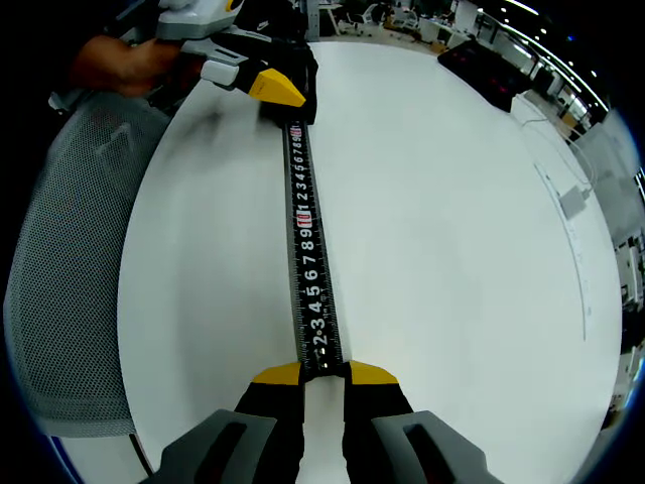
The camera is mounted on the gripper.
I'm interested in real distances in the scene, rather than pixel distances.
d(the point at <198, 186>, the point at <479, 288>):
0.26 meters.
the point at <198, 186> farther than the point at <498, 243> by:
0.03 meters.
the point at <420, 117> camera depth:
0.20 meters.
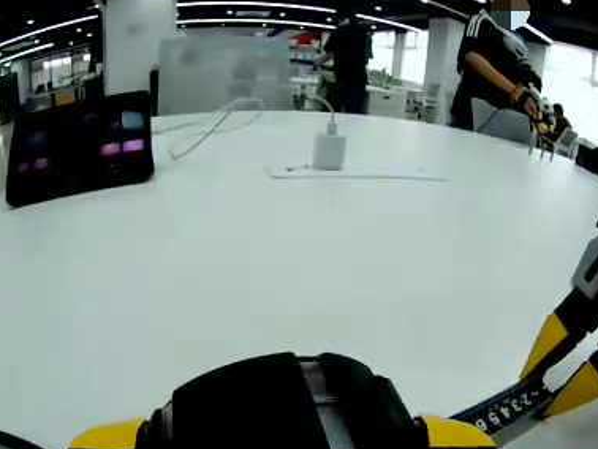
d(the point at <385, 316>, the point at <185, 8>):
6.45 meters.
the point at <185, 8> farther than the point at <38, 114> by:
4.48 meters.
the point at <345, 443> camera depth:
0.06 meters.
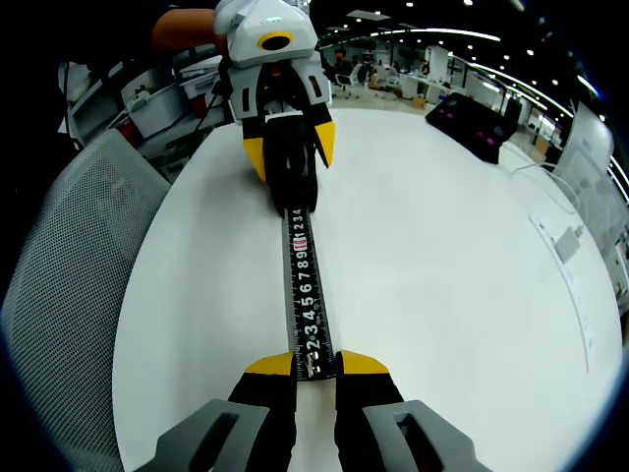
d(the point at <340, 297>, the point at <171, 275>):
0.16 meters.
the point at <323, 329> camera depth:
0.13 meters.
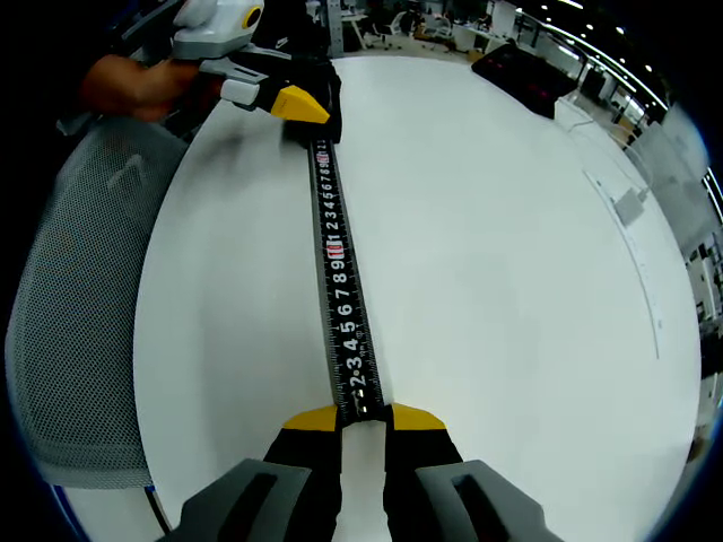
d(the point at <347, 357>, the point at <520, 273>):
0.13 meters.
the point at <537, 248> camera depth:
0.15 meters.
